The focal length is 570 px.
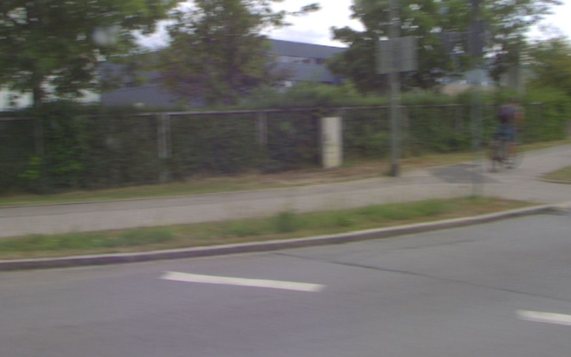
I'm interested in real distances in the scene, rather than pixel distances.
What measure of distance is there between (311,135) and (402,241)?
9.79 metres

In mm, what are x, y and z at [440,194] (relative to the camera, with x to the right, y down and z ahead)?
(2929, 284, 11060)

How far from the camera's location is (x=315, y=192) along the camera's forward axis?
37.5 ft

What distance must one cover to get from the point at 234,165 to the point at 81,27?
212 inches

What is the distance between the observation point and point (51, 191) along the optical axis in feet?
40.7

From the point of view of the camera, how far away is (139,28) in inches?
528

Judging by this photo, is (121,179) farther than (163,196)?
Yes

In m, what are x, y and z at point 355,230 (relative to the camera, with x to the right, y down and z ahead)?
(0.93, 0.68, 7.76)

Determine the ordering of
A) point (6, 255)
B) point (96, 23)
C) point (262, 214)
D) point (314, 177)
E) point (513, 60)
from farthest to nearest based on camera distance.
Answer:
point (513, 60), point (314, 177), point (96, 23), point (262, 214), point (6, 255)

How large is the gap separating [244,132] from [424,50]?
33.5 feet

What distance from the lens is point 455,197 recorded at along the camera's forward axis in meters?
9.95

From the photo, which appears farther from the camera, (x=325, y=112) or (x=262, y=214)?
(x=325, y=112)

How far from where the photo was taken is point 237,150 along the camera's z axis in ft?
50.6

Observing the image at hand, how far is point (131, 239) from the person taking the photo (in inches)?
291

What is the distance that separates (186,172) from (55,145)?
3415mm

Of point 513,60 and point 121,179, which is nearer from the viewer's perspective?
point 121,179

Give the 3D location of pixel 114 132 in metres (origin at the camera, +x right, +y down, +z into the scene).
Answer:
(-4.08, -1.04, 13.21)

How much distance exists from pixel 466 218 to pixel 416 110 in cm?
1166

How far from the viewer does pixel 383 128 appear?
18773mm

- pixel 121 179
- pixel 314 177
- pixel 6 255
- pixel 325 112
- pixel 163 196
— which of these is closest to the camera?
pixel 6 255

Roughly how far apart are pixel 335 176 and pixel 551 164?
266 inches

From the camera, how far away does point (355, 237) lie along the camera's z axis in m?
7.48

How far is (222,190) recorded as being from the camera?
38.8 feet
